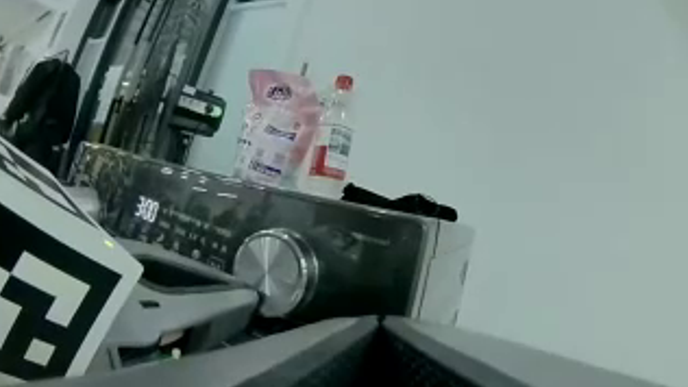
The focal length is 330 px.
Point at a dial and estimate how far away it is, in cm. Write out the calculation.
Position in the image: (271, 261)
Edges: (254, 235), (302, 303)
Size in the image = √((302 - 254)² + (303 - 235)²) = 83 px
Real size ≈ 6.2 cm
Depth = focal length × real size / size in the image = 330 × 6.2 / 83 = 24.7 cm
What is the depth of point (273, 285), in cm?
22.7
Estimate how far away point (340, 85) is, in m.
0.60
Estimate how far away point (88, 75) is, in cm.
266.9
